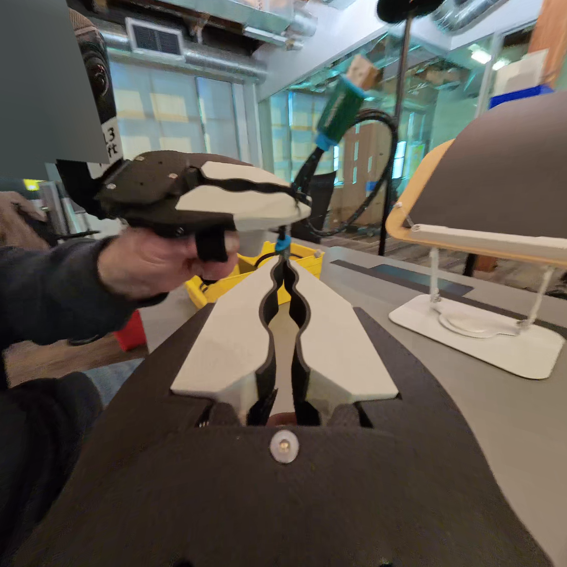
Compute the depth of the point at [417, 191] in camera coordinates.
Answer: About 464 mm.
Distance between the point at [180, 143] and the point at [431, 230] please
Answer: About 5278 mm.
Measured from the camera, is the point at [240, 10] farther than the point at [180, 143]? (yes/no)
Answer: No.
How far off is the point at [431, 230] from whoever took this picture?
Answer: About 390 mm.
need distance the point at [240, 10] to the point at [417, 191]
Answer: About 3784 mm.
